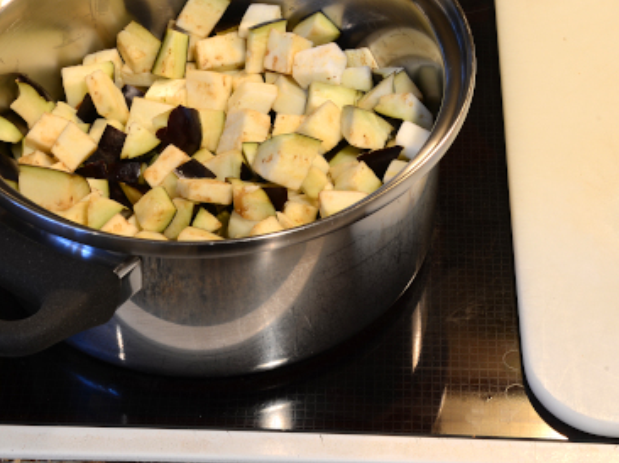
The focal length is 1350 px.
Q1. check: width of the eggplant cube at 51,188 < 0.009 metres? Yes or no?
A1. no

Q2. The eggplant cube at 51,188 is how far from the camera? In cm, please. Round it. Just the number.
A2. 64

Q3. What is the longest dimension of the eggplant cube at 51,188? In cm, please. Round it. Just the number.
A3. 3

